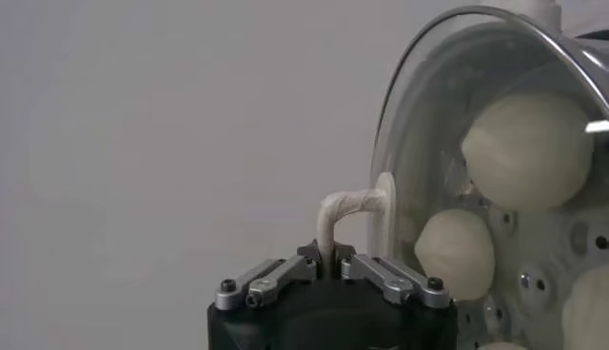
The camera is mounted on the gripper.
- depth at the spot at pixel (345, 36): 18.2 in
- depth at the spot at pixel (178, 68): 17.4 in
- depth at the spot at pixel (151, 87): 17.4 in
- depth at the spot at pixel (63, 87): 16.9 in
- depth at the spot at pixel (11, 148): 16.8 in
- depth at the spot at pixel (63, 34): 16.7 in
